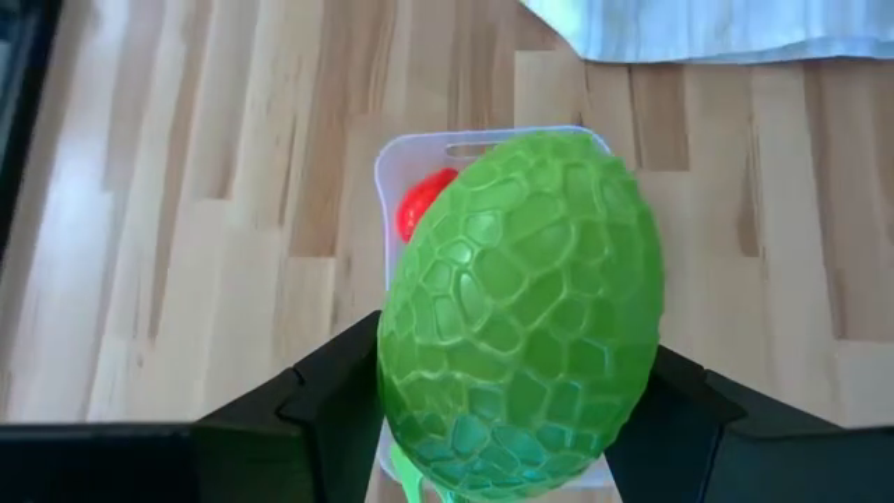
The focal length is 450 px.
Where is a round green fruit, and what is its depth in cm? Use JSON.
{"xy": [525, 301], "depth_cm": 6.6}
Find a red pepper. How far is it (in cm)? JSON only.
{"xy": [423, 187], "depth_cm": 30.3}
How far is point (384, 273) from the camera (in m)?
0.341
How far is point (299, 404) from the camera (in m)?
0.062
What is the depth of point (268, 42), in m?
0.387
